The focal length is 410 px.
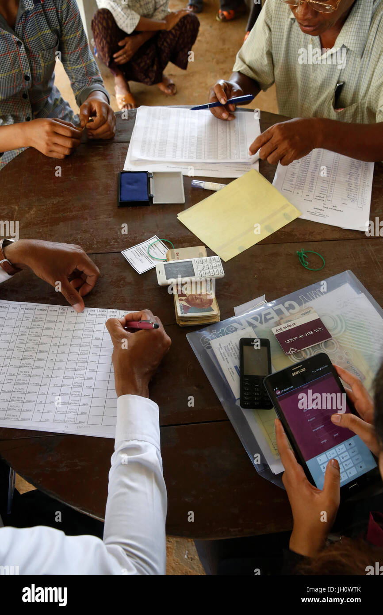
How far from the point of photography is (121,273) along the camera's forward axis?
1.06 meters

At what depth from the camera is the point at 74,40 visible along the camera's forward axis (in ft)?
4.96

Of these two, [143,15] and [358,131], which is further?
[143,15]

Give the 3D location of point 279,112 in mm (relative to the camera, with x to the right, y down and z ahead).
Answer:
(365, -807, 1688)

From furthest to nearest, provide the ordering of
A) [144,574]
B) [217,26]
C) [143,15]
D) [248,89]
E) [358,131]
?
[217,26], [143,15], [248,89], [358,131], [144,574]

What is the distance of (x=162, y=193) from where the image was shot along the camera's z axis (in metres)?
1.21

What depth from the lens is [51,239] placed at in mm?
1115

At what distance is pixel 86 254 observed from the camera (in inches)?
42.7

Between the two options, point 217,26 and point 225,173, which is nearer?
point 225,173

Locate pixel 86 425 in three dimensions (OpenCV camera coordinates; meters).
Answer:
(-0.22, 0.24, 0.85)

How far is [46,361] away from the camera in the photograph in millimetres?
926

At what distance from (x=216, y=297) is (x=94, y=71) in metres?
1.15

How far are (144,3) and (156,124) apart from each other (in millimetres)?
1545

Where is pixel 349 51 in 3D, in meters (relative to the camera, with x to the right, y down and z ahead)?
(0.52, -0.84, 1.34)

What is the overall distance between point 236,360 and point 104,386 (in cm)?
30

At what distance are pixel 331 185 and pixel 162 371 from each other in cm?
77

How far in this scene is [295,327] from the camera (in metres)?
0.96

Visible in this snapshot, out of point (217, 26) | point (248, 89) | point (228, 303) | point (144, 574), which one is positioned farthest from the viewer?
point (217, 26)

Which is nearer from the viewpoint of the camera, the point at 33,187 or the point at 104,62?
the point at 33,187

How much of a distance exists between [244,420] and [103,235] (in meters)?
0.63

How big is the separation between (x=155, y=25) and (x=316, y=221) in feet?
6.71

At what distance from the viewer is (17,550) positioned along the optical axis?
66cm

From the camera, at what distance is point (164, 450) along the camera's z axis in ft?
2.73
